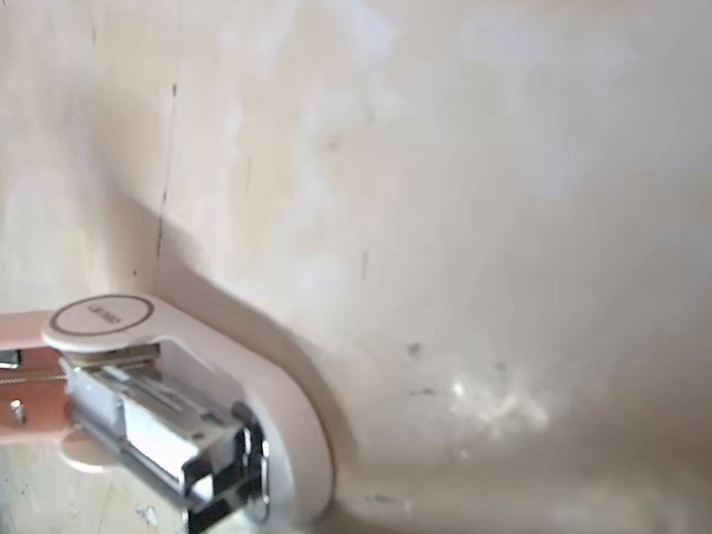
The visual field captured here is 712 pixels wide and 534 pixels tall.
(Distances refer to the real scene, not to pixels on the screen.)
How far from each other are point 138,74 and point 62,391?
0.065m

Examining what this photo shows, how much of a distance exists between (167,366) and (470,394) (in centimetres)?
5.8

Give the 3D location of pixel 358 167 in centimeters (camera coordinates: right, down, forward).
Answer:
(0.0, -1.2, 7.4)

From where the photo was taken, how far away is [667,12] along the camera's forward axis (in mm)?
50

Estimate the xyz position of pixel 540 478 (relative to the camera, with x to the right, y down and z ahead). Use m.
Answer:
(0.019, 0.021, 0.066)

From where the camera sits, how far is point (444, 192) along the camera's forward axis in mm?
66

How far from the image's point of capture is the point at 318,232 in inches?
3.21

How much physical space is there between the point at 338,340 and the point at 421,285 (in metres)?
0.018

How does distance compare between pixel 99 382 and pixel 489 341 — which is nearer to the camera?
pixel 489 341

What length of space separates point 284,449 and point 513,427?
35 mm

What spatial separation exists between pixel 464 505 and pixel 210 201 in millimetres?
60

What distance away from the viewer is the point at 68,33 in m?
0.128

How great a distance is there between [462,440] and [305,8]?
5.4 cm

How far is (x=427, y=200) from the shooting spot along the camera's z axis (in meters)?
0.068

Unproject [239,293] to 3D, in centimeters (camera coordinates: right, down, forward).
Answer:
(-2.1, 0.4, 9.9)

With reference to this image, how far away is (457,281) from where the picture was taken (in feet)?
0.223

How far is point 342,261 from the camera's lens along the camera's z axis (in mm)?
80

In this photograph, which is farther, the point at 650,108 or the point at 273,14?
the point at 273,14

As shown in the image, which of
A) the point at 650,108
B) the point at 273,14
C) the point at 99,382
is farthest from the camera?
the point at 99,382

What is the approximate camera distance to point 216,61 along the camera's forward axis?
0.294ft

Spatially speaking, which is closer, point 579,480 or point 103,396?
point 579,480

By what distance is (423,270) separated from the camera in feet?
0.232

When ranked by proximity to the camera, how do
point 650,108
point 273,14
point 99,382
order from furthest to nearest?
point 99,382 → point 273,14 → point 650,108
